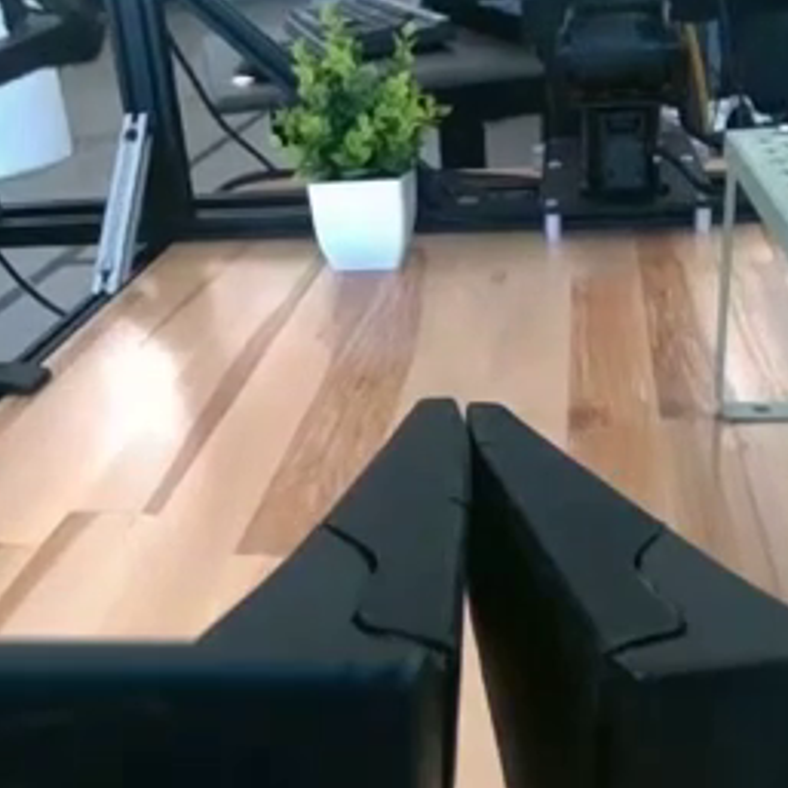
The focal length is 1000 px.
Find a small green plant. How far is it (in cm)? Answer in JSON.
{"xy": [357, 118], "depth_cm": 65.8}
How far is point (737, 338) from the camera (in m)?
0.544
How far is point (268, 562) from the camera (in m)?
0.401
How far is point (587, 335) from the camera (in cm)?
56.8
